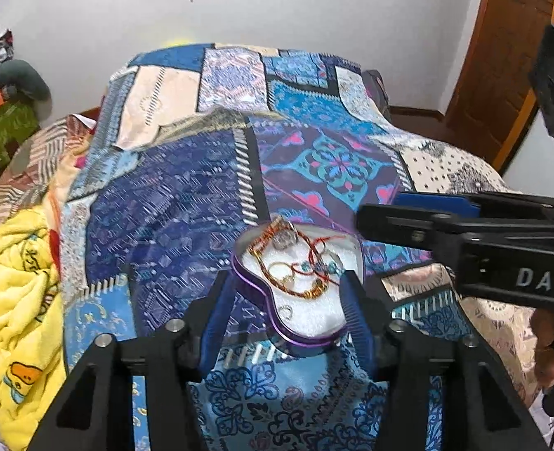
> The spot at pixel 178,173 or the spot at pixel 359,219: which one is nearer the camera?
A: the spot at pixel 359,219
B: the spot at pixel 178,173
A
> Let me check the distance from the spot at pixel 192,11 to the spot at pixel 380,371.
A: 3133 mm
B: 6625 mm
C: 14006 mm
D: 1482 mm
D
> The spot at pixel 192,11 is less than 440 mm from camera, true?
A: No
B: Yes
A
> Find the distance between the spot at pixel 89,197 and the camera.
A: 1115 mm
B: 428 mm
C: 265 mm
D: 691 mm
C
